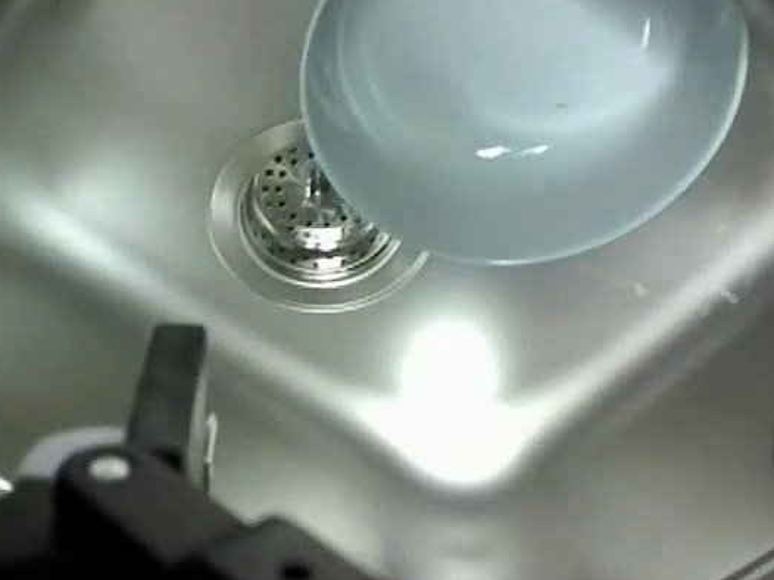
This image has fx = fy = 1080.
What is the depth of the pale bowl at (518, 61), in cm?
45.8
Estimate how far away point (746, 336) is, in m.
0.568
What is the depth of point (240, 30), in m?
0.510
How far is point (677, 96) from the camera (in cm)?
48.4
